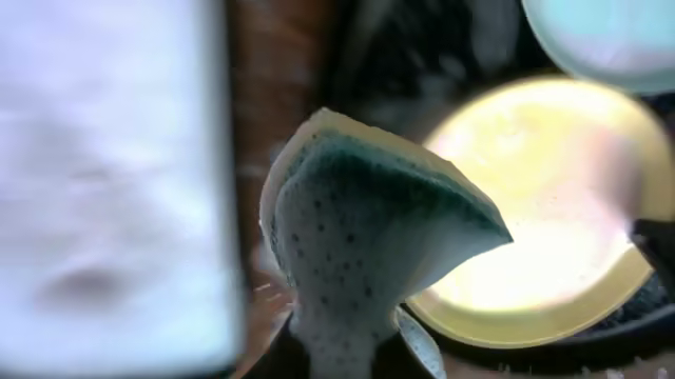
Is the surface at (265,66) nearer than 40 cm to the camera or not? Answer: Yes
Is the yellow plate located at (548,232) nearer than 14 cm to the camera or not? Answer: No
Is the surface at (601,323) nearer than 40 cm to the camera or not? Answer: Yes
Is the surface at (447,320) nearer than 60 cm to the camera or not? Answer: Yes
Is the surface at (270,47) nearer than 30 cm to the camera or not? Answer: Yes
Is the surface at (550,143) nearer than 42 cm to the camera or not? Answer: Yes
